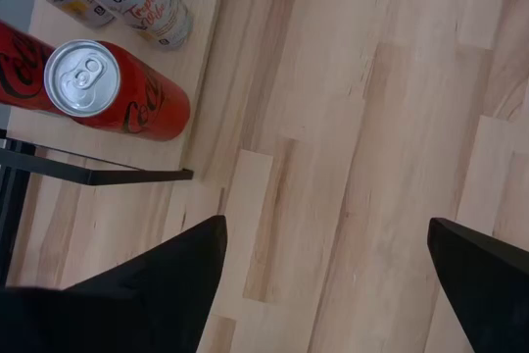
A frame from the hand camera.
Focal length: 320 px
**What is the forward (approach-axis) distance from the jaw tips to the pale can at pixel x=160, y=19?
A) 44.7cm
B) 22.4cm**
B

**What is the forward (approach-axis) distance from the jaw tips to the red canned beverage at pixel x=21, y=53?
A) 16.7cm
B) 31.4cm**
A

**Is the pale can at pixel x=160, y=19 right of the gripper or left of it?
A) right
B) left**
B

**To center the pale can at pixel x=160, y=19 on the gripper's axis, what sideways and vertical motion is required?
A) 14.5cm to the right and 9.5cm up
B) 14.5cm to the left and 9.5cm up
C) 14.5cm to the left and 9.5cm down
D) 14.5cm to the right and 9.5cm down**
B

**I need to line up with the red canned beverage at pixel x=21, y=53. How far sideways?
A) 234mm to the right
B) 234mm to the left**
B

